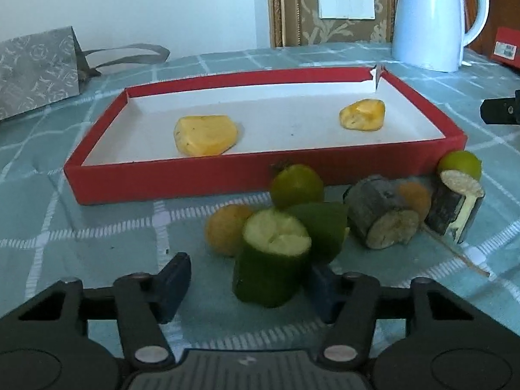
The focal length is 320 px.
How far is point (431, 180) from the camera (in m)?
0.225
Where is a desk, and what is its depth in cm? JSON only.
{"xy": [13, 223], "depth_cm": 21.0}
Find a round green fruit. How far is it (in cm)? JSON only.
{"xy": [295, 187], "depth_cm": 18.9}
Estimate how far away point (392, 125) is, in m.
0.306
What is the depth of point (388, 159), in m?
0.219
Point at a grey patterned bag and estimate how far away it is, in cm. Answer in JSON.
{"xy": [13, 73], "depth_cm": 39.7}
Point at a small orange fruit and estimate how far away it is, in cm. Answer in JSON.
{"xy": [226, 230], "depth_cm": 17.1}
